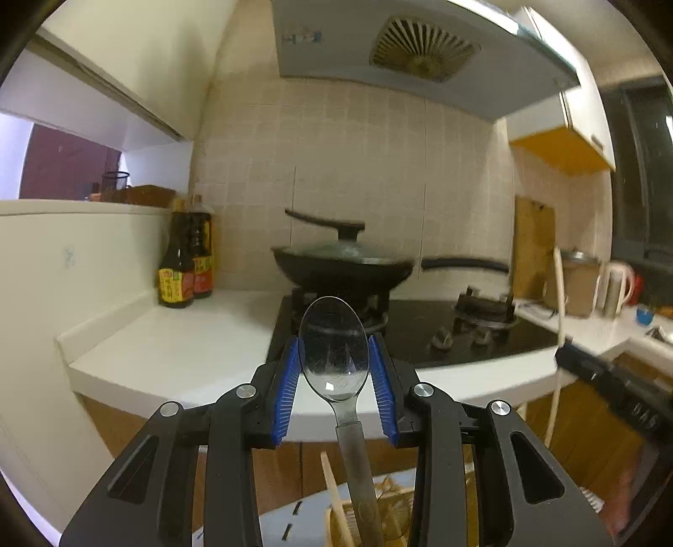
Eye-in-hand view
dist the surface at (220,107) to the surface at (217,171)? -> 10.0 inches
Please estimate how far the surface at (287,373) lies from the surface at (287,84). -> 37.9 inches
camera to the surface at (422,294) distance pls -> 36.1 inches
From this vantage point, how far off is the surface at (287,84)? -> 28.1 inches
